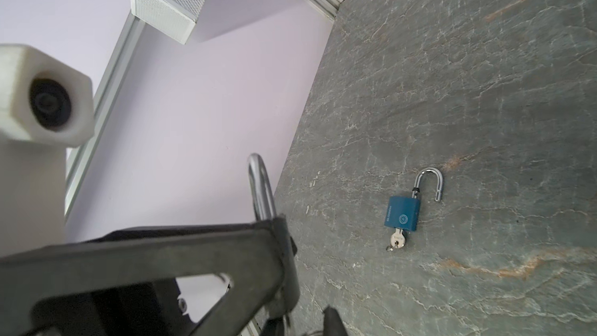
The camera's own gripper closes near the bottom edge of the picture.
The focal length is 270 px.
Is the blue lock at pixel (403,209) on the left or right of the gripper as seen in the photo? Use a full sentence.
Relative to the gripper, the blue lock at pixel (403,209) is on the right.

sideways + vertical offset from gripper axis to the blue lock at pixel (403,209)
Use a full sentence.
To line the gripper up with the blue lock at pixel (403,209) in its own frame, it should move 12.0 cm right and 9.1 cm down.

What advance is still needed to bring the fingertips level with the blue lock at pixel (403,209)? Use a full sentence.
In the pointing direction, the distance still to close between the jaws and the blue lock at pixel (403,209) is 19.6 cm.

